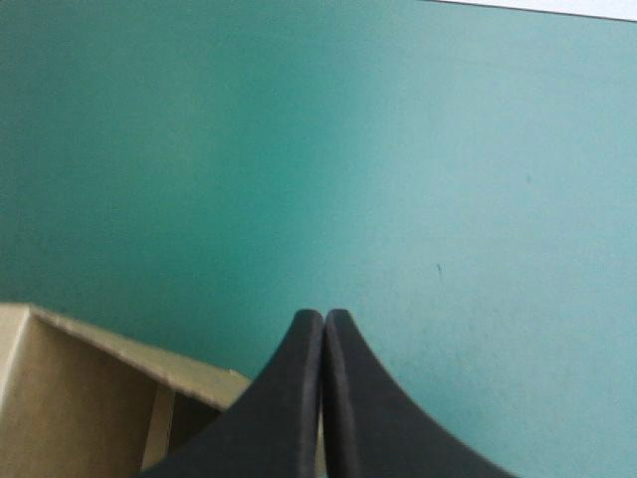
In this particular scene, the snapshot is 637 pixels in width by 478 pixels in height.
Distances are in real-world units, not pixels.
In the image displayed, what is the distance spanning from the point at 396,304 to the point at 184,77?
0.904 ft

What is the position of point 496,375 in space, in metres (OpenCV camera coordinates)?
(0.113, 0.101, 0.314)

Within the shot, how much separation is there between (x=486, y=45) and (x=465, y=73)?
0.098 feet

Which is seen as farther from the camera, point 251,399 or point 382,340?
point 382,340

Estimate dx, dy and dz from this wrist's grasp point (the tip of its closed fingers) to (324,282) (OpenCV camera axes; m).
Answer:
(0.004, 0.016, 0.235)

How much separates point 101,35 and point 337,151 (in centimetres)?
27.4

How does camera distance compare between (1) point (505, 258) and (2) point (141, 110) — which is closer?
(1) point (505, 258)

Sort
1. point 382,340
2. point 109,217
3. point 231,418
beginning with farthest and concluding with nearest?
point 109,217, point 382,340, point 231,418

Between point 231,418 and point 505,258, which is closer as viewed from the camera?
point 231,418

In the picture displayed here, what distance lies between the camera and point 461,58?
39.6 cm

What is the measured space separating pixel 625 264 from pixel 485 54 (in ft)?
0.61

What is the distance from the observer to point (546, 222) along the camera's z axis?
34.0 centimetres

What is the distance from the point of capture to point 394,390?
0.08 metres

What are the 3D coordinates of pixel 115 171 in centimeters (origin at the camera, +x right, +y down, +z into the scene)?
(-17.4, -3.8, 42.6)

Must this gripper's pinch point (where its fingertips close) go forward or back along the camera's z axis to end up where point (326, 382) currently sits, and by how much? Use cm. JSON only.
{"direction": "back", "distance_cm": 2.3}

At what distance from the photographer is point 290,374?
87mm

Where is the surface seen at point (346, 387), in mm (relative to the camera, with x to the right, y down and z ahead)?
(5, 29, 84)

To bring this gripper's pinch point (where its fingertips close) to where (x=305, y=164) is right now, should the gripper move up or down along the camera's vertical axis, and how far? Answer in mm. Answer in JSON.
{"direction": "up", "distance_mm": 73}

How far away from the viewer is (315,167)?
39.0cm

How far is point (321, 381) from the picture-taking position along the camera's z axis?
0.338ft

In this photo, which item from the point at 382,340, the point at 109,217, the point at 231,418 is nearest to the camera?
the point at 231,418

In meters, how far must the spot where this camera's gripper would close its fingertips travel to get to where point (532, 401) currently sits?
0.24

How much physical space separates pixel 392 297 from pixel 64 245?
0.901ft

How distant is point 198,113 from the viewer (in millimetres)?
429

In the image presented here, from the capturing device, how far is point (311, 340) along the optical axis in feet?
0.33

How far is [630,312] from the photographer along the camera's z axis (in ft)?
1.02

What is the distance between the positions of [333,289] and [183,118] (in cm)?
20.4
